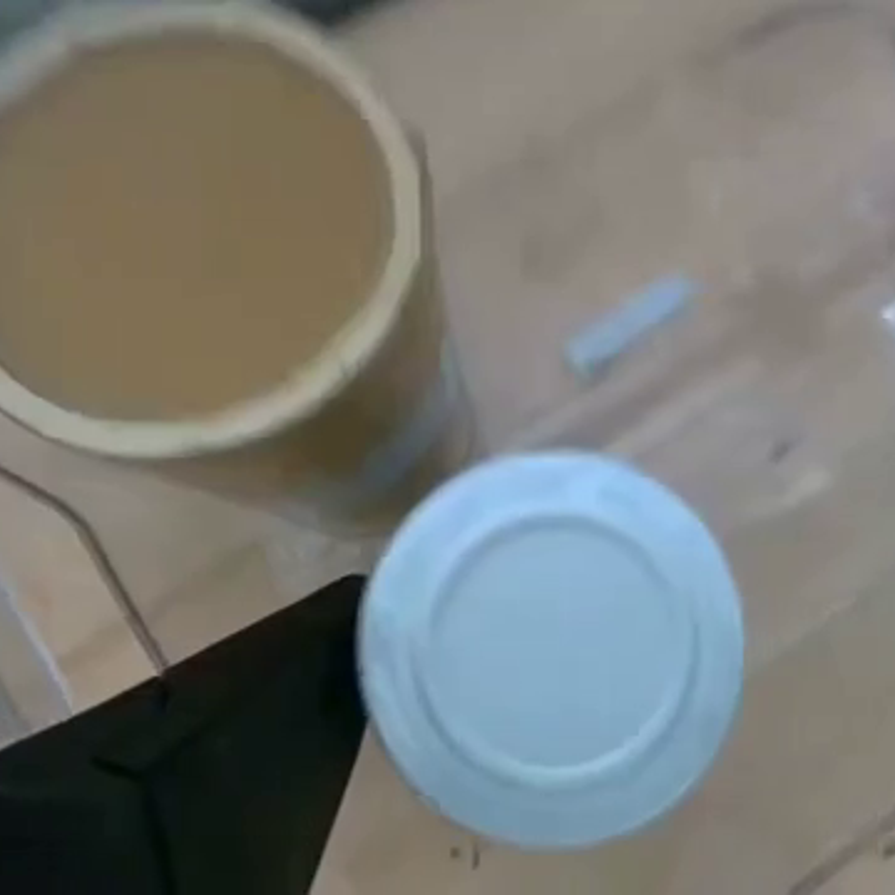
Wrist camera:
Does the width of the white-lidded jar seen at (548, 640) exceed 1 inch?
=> Yes
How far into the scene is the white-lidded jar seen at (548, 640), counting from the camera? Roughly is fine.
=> Roughly 0.08 metres.
